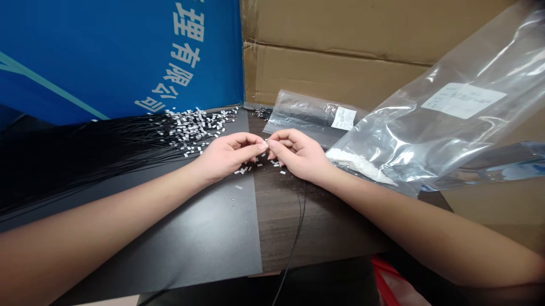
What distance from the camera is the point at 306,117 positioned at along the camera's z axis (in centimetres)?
34.2

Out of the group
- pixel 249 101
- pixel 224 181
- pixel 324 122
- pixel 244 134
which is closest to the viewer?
pixel 244 134

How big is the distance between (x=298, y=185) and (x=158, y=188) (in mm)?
222

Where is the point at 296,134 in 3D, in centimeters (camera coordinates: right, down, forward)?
(4.5, -4.0, 21.1)

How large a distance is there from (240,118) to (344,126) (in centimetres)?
27.2

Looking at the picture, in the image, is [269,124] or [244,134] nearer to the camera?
[244,134]

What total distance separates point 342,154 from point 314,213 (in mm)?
173

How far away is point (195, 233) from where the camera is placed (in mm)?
199

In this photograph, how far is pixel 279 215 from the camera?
224 mm

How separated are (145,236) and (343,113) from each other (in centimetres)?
49.3

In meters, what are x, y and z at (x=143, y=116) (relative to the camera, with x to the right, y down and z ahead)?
(-0.268, -0.107, 0.294)

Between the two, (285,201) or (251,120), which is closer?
(285,201)

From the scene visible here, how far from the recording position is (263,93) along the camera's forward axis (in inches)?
13.55

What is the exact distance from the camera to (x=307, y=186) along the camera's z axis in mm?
261

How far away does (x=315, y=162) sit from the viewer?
20.6cm

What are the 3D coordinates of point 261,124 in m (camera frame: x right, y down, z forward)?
(-0.017, -0.104, 0.367)

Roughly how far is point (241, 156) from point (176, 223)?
17.0 centimetres

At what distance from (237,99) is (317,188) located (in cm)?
36.4

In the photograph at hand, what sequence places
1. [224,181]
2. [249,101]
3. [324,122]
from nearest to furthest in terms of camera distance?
[224,181], [324,122], [249,101]

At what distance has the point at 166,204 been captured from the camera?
184mm

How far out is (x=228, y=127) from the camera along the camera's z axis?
350 mm

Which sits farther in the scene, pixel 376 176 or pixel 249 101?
pixel 249 101

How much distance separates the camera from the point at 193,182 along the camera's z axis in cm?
19.3
